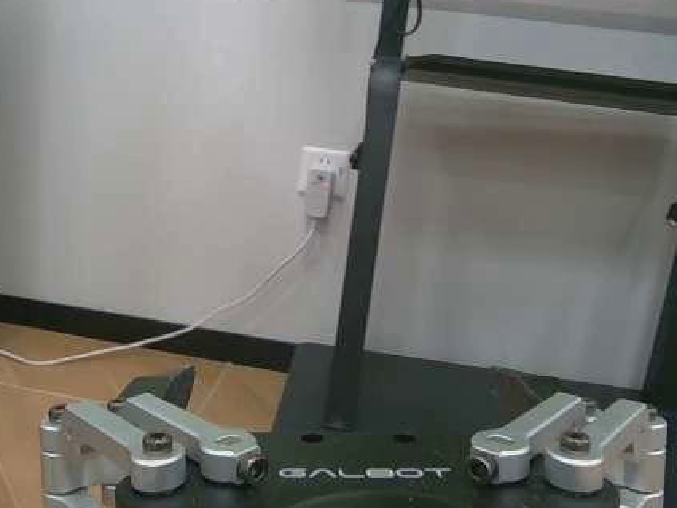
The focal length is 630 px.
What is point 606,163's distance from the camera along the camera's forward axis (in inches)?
42.94

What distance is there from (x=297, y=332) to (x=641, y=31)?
79.7 centimetres

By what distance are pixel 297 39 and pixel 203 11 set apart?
0.18 meters

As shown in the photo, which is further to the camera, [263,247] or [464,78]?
[263,247]

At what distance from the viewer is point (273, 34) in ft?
3.57

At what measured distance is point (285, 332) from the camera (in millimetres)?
1208

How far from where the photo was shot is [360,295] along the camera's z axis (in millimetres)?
847

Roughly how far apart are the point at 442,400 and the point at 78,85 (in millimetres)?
858

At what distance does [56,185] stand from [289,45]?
0.52m

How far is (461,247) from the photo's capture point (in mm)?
1144

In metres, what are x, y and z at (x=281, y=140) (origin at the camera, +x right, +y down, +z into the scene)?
(-0.105, -0.206, 1.128)

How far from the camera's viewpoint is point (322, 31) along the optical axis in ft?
3.54

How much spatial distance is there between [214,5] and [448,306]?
0.69m

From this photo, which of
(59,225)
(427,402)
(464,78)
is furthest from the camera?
(59,225)

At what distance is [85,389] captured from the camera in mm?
1041

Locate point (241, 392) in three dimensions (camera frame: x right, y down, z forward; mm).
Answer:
(-174, 247, 1117)

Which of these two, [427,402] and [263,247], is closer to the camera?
[427,402]

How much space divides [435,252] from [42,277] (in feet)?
2.55

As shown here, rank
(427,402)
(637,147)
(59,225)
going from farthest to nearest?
(59,225)
(637,147)
(427,402)

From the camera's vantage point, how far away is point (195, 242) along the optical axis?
1185mm

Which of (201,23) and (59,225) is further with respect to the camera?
(59,225)

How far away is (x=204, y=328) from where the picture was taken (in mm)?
1216

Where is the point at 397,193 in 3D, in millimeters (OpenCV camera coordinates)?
(105, -109, 1128)
